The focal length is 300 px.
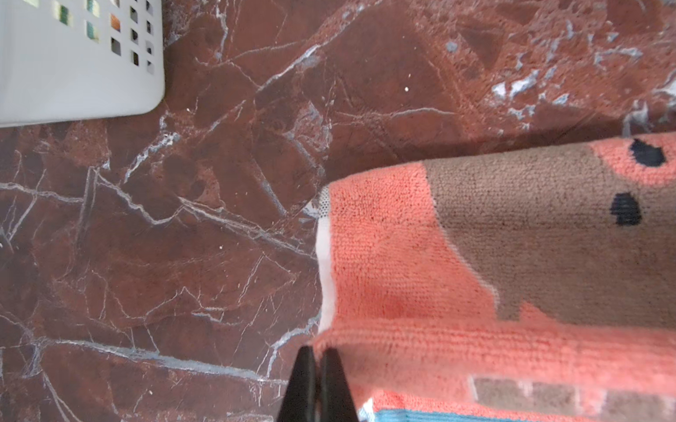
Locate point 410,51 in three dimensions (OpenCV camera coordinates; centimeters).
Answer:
(3.6, -7.6, 14.9)

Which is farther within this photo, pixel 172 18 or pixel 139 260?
pixel 139 260

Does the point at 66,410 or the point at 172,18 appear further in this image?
the point at 66,410

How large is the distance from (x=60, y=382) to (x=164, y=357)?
0.110m

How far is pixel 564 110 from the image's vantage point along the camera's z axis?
0.138 meters

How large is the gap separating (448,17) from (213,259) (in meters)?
0.183

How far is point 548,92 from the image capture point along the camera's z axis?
0.139 meters

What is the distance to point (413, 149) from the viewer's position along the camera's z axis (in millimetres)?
154

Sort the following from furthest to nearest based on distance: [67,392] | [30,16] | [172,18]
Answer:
[67,392] > [172,18] > [30,16]

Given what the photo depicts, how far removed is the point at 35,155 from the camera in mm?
216

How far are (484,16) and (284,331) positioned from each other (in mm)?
189

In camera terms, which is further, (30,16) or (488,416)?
(488,416)

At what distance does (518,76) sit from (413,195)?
7.2 cm

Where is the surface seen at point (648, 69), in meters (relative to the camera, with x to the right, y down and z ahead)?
(0.130, -0.056, 0.130)

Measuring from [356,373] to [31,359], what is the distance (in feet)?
0.996

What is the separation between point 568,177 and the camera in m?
0.125

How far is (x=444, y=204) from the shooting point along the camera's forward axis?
136 millimetres

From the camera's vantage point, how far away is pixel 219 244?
185 millimetres

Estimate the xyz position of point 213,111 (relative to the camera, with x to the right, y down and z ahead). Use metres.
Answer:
(-0.078, -0.058, 0.178)

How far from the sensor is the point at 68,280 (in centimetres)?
21.9

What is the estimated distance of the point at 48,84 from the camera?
104 millimetres

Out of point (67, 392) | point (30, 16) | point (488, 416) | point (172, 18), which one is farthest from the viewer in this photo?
point (67, 392)

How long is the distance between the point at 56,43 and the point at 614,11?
0.226 metres
